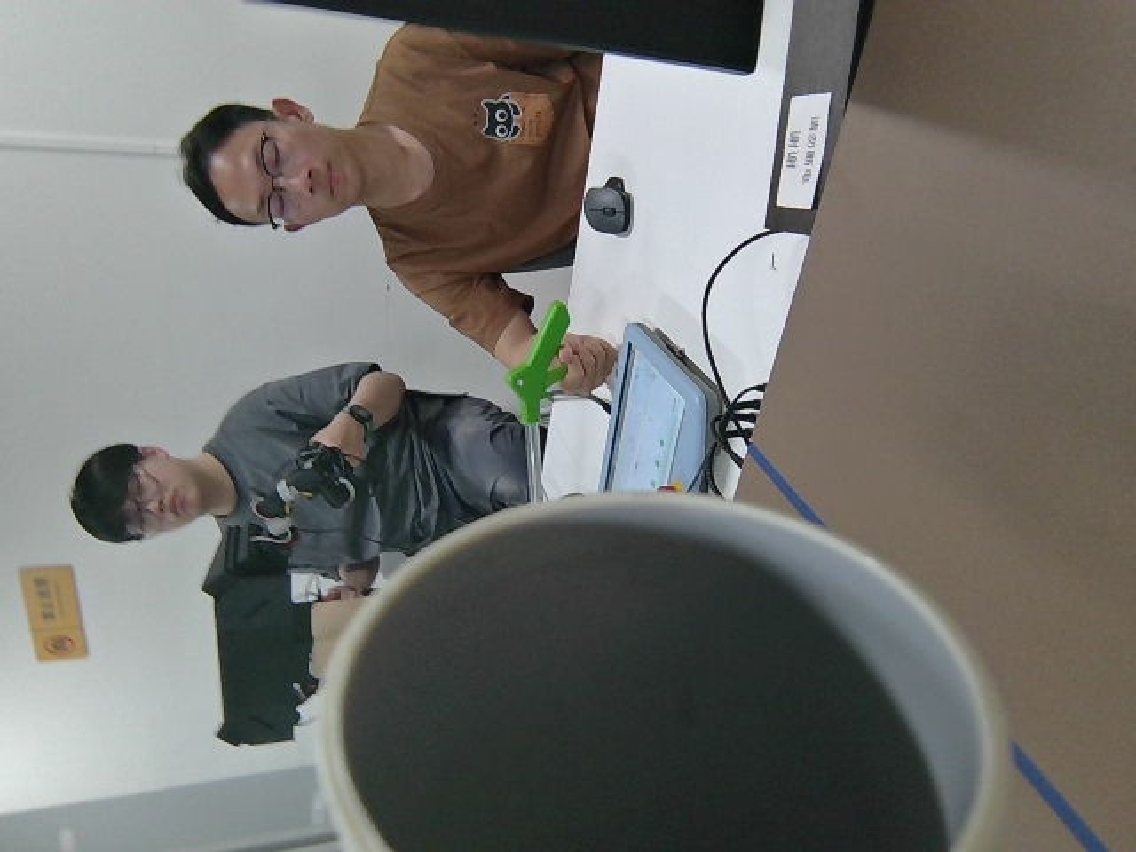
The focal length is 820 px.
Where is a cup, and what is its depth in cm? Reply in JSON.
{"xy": [609, 670], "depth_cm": 17.1}
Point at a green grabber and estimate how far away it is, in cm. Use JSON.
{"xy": [535, 380], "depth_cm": 106.9}
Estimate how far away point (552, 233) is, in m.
1.419
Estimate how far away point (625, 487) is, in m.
1.034
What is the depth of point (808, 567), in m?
0.150
